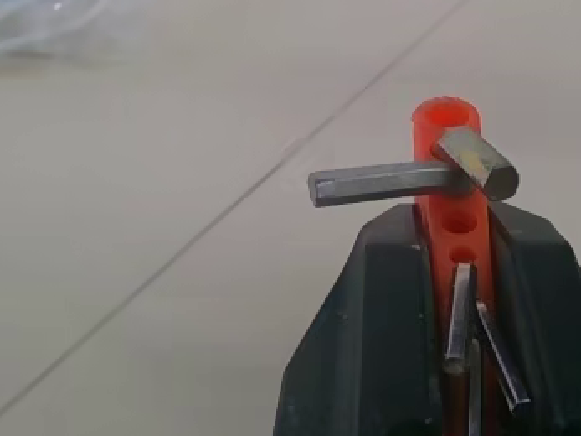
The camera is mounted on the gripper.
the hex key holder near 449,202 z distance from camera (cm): 8.3
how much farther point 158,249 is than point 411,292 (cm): 24.8
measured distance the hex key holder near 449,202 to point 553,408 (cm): 3.1
